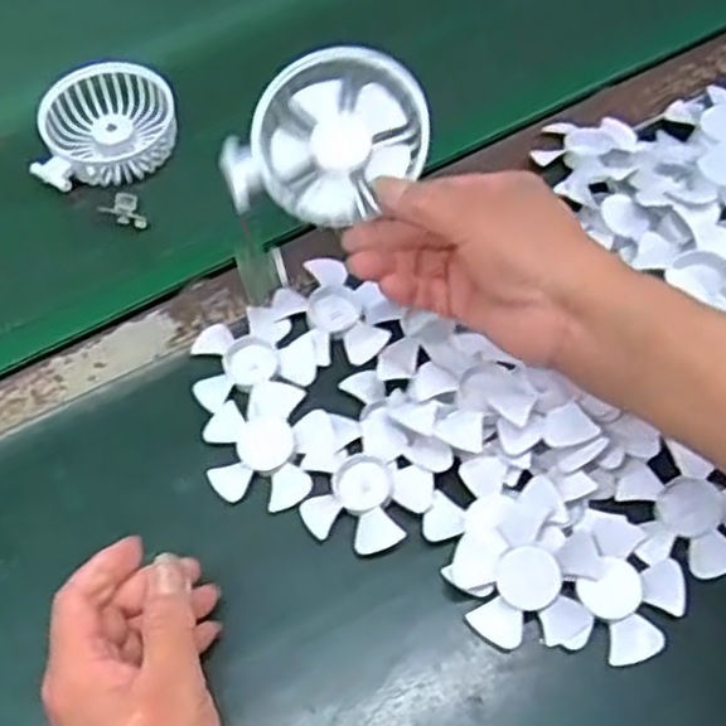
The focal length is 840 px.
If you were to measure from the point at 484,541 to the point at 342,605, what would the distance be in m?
0.081

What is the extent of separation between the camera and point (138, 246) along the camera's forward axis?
0.548 meters

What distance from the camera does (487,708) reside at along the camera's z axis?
413mm

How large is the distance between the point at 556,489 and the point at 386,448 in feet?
0.304

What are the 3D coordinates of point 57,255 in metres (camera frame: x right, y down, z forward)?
(-0.199, -0.070, 0.544)

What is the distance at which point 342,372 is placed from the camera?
0.501m

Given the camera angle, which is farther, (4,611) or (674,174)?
(674,174)

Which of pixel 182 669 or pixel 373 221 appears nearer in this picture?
pixel 182 669

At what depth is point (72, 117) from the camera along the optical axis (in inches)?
22.70

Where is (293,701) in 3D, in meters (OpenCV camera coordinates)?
(-0.035, 0.170, 0.412)

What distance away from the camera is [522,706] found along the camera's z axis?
415mm

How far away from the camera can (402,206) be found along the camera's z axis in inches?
16.07

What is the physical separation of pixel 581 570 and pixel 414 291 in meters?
0.166

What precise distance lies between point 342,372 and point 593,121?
252mm

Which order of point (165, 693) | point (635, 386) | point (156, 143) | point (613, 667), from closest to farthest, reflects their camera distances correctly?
point (165, 693) < point (635, 386) < point (613, 667) < point (156, 143)

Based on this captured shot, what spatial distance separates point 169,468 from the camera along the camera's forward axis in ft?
1.533

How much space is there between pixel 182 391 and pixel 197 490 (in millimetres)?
61

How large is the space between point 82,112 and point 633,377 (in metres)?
0.410

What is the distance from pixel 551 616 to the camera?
43.0 cm

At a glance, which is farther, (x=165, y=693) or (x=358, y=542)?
(x=358, y=542)

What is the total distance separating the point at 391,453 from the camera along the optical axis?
46.0 cm

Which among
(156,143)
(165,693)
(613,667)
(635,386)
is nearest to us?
(165,693)

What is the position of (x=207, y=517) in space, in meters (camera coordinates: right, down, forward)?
(-0.086, 0.085, 0.456)
